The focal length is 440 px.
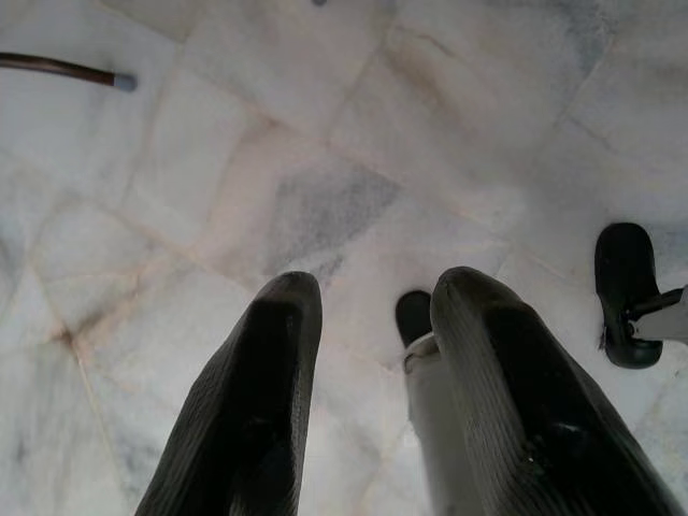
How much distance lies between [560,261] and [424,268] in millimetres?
196

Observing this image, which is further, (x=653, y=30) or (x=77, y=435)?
(x=77, y=435)

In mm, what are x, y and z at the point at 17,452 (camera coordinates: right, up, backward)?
(-571, -338, -756)

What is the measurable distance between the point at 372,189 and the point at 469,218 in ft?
0.49

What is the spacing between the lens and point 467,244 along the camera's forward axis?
0.65 metres

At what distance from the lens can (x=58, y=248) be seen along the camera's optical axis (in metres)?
0.75

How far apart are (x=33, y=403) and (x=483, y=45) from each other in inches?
36.95

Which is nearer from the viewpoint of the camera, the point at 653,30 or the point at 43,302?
the point at 653,30

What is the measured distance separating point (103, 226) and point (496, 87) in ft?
2.20

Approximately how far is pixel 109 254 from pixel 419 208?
1.711 ft

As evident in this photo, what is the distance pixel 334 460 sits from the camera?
676 millimetres

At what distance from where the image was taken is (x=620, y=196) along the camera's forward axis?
24.48 inches

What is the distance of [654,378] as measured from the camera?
622 mm

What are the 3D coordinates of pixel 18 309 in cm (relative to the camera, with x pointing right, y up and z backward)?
(-57.1, -9.0, -75.6)

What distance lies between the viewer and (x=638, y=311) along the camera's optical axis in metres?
0.57

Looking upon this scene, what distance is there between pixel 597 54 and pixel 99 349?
902 millimetres

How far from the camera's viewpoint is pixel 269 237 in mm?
692

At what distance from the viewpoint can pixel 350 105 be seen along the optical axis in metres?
0.67

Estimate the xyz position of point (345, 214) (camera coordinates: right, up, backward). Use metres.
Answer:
(-0.003, 0.065, -0.671)

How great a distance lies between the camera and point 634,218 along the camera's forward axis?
24.41 inches
